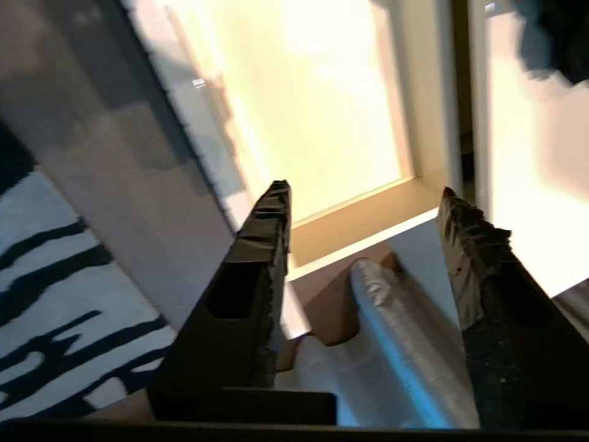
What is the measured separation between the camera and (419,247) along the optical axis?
47.9cm

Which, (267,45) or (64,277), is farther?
(64,277)

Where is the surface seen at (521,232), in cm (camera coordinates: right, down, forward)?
(22.5, 1.2, 37.1)

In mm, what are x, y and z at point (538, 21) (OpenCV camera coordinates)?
(168, -138, 256)

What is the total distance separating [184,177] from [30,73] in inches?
9.69

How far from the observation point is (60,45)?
0.554m

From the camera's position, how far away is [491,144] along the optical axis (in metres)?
0.300

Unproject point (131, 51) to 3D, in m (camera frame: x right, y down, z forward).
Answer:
(-0.234, -0.244, 0.588)

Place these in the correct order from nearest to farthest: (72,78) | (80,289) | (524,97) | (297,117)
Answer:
(524,97) → (297,117) → (72,78) → (80,289)

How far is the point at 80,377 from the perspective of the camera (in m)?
0.811

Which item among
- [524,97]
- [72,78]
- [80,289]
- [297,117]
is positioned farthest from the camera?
[80,289]

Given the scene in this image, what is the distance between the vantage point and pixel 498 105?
282mm

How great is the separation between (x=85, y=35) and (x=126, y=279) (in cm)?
40.4

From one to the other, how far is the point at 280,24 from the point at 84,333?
2.245ft

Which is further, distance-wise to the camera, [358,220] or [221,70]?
[358,220]

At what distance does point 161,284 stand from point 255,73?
0.534 metres

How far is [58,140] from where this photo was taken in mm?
605

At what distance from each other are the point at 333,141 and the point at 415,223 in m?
0.122

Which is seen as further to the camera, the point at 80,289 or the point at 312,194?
the point at 80,289

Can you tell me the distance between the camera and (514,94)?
11.10 inches

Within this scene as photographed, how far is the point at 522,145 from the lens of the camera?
31.0 centimetres

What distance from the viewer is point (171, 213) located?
712 millimetres

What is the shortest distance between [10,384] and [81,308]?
0.206m
